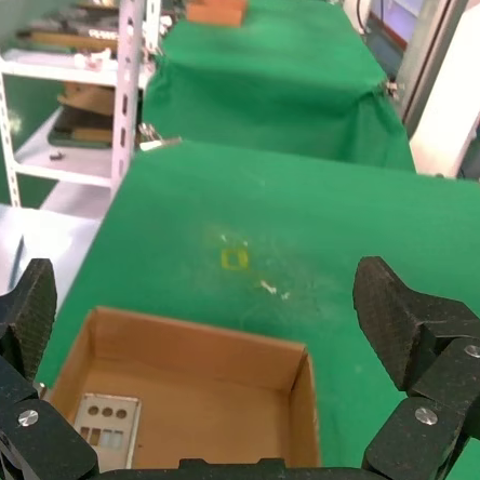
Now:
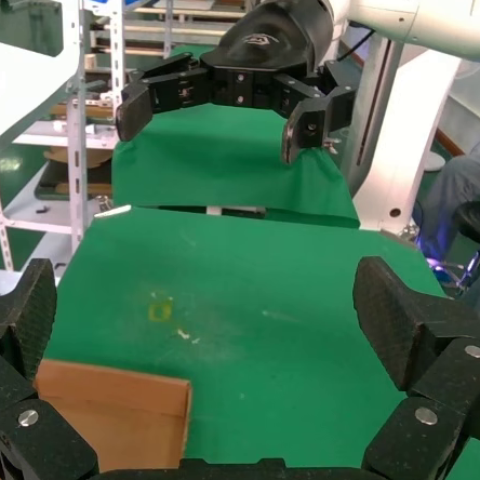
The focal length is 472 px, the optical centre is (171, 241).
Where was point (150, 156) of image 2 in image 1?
[189, 94]
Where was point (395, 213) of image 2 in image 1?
hidden
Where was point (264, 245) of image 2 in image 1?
[347, 190]
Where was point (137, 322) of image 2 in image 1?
[209, 270]
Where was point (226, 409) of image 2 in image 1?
[341, 384]
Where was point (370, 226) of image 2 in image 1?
hidden
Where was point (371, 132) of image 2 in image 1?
[420, 92]
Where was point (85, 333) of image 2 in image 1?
[145, 280]
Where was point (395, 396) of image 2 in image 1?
out of view
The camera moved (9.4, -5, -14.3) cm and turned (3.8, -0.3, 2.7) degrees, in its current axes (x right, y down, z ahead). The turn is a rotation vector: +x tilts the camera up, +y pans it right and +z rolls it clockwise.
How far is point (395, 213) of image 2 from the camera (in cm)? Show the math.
Same point in image 1: hidden, so can't triangulate
Estimated depth ~ 193.2 cm
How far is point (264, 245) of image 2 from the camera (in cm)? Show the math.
Same point in image 1: (347, 190)
Lens distortion: small
Without the rotation = (347, 190) rotated by (-3.8, 0.3, -2.7) degrees = (347, 213)
Shift in x = 347 - 264 = 83 px
Pixels from centre = 347 - 171 = 176 px
Depth = (focal length * move right - pixels from centre * move ahead) / shift = (472 * 9.4 - 176 * (-14.3)) / 83 = (4436.8 - (-2516.8)) / 83 = 6953.6 / 83 = 83.8 cm
